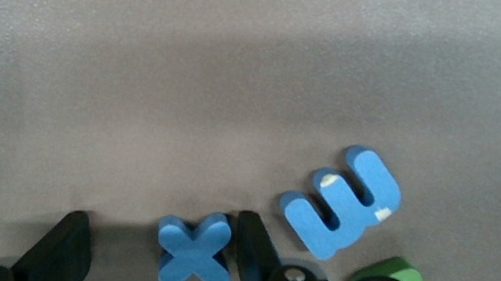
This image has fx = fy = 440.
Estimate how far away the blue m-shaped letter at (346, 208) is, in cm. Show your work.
True size ≈ 2.5 cm
Edge pixels: (320, 170), (363, 232)
Size in the image = √((363 − 320)² + (232 − 170)²) = 75 px
Distance from the camera = focal length × true size / size in the image = 440 × 2.5 / 75 = 14.7 cm
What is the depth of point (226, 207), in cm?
15.1
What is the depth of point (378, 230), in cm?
15.4
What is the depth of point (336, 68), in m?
0.15
